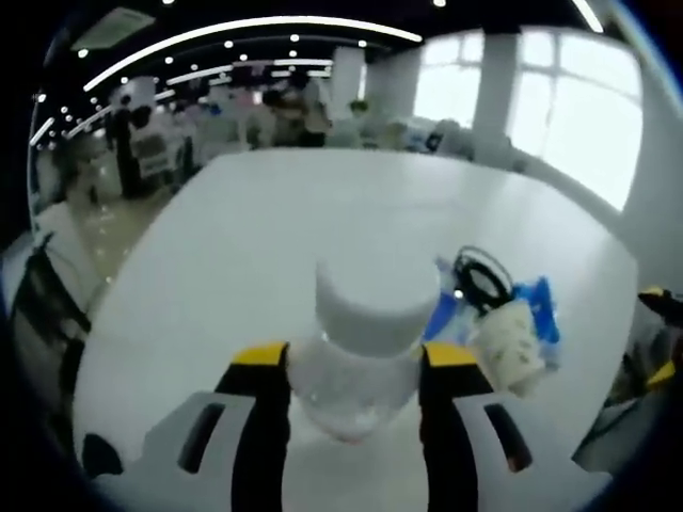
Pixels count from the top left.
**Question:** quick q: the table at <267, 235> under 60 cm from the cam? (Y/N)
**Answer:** Y

